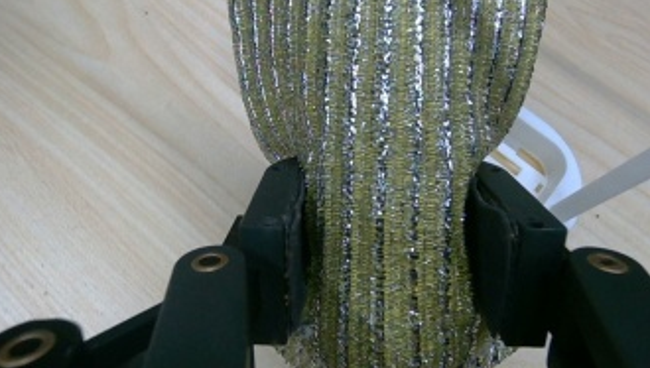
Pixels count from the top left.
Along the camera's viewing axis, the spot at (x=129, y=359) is 7 cm out.
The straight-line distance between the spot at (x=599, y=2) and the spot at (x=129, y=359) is 28 cm.
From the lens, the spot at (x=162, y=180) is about 19 cm away.
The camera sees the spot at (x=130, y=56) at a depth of 21 cm.
